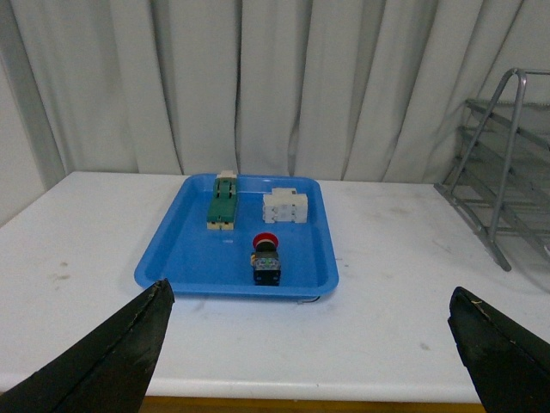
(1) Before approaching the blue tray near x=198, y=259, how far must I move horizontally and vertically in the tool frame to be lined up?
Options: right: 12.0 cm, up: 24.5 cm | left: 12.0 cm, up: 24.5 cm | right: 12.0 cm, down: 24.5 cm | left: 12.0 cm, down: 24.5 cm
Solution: left: 12.0 cm, down: 24.5 cm
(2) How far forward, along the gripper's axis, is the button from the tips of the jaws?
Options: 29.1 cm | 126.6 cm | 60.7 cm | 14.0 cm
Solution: 29.1 cm
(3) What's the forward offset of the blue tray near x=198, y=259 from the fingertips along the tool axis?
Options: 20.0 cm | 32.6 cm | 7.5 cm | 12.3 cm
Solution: 32.6 cm
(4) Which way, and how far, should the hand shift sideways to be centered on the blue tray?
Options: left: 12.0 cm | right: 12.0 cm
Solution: left: 12.0 cm
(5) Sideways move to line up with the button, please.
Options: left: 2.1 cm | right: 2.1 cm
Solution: left: 2.1 cm
